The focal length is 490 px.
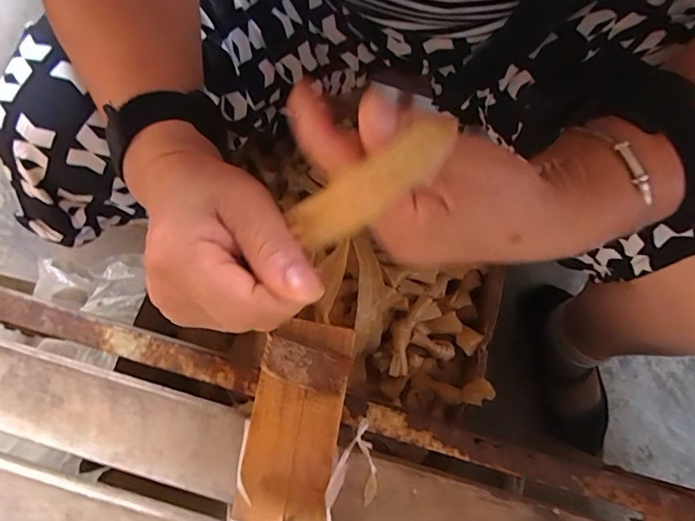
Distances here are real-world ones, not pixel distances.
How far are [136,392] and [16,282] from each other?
499 mm

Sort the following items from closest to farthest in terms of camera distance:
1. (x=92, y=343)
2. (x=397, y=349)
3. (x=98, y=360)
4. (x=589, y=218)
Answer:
(x=589, y=218)
(x=92, y=343)
(x=397, y=349)
(x=98, y=360)

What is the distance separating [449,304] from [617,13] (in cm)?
27.3

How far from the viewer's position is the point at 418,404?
47.7cm

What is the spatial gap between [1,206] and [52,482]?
2.129ft

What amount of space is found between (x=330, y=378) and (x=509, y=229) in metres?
0.160

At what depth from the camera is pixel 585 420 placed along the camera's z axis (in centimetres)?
67.8

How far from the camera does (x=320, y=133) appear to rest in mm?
203

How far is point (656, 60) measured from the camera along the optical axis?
0.334 meters

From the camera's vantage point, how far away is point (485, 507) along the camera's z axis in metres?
0.339

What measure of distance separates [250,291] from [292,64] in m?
0.272

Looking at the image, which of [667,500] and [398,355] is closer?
[667,500]

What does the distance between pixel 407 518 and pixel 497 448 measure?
0.080 meters

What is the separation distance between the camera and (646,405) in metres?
0.706

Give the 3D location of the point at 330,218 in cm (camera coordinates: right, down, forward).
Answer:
(-0.7, -1.9, 21.3)

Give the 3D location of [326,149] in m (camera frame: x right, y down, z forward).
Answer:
(-0.009, -0.046, 0.203)

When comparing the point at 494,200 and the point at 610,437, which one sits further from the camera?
the point at 610,437

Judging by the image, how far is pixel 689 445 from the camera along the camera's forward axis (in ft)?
2.252

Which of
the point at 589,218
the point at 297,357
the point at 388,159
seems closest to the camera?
the point at 388,159

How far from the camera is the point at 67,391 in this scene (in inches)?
13.75

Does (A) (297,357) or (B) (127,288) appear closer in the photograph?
(A) (297,357)

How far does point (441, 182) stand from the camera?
0.202 m

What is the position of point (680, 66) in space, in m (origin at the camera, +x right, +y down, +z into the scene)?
(0.201, -0.117, 0.293)
